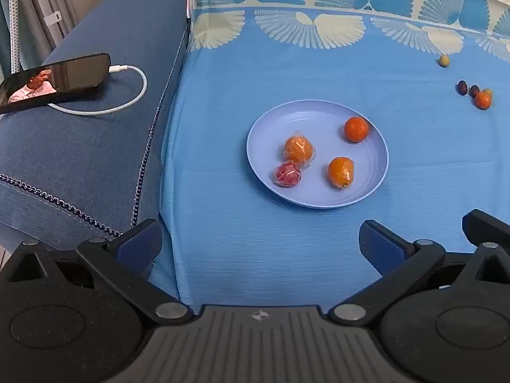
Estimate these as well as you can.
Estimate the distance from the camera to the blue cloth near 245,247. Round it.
Approx. 0.35m
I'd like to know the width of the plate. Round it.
Approx. 0.20m
